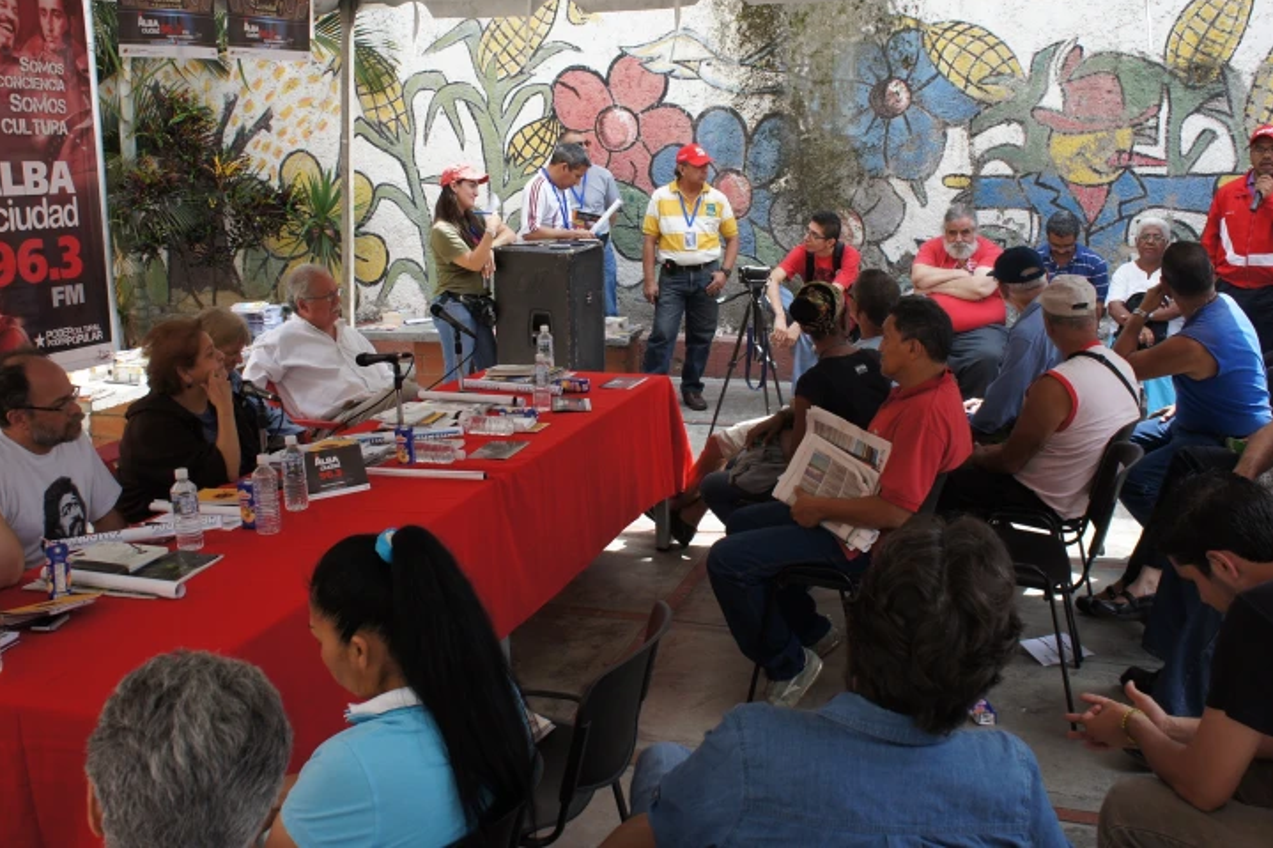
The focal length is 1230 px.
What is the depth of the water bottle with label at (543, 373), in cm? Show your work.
Edges: (546, 325), (542, 411)
Actual size parallel to the image plane: about 38.2 cm
Size in the image = sqrt((546 - 542)^2 + (411 - 325)^2) = 86 px
Depth = focal length * actual size / size in the image = 1230 * 38.2 / 86 = 546.3 cm
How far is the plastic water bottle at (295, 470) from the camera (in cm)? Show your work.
Edges: (291, 439), (298, 511)
Actual size parallel to the image plane: about 22.5 cm
Size in the image = sqrt((298 - 291)^2 + (511 - 439)^2) = 72 px
Depth = focal length * actual size / size in the image = 1230 * 22.5 / 72 = 384.4 cm
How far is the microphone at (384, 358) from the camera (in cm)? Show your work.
Edges: (355, 360), (413, 357)
Actual size parallel to the image plane: about 21.8 cm
Size in the image = sqrt((413 - 355)^2 + (360 - 357)^2) = 58 px
Depth = focal length * actual size / size in the image = 1230 * 21.8 / 58 = 462.3 cm
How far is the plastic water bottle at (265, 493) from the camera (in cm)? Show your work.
Edges: (264, 461), (269, 535)
Actual size parallel to the image plane: about 21.2 cm
Size in the image = sqrt((269 - 264)^2 + (535 - 461)^2) = 74 px
Depth = focal length * actual size / size in the image = 1230 * 21.2 / 74 = 352.4 cm
